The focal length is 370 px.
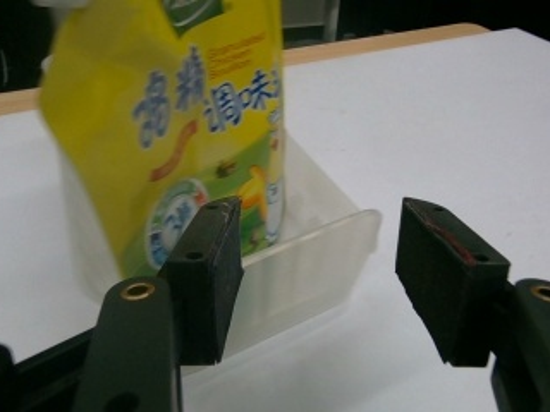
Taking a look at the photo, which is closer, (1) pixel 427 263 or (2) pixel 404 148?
(1) pixel 427 263

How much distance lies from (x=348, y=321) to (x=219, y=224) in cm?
16.1

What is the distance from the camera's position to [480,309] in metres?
0.072

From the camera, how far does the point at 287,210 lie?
0.292m

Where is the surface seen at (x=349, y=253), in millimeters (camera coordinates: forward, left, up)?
(185, -37, -24)

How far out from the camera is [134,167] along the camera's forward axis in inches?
4.99

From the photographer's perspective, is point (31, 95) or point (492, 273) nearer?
point (492, 273)

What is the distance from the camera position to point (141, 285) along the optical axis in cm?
7.2

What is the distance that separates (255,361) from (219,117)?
0.133m

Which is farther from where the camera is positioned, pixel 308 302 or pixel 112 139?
pixel 308 302

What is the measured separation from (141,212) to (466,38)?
1.995 ft

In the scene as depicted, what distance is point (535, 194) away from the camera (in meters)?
0.311

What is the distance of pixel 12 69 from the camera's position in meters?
1.490

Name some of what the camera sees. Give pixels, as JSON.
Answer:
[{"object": "clear plastic tray", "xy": [325, 258]}]

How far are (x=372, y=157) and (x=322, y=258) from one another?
0.193 metres

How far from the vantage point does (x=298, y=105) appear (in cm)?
40.6

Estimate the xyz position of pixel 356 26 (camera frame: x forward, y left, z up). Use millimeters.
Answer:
(1745, -386, 848)

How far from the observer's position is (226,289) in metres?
0.085
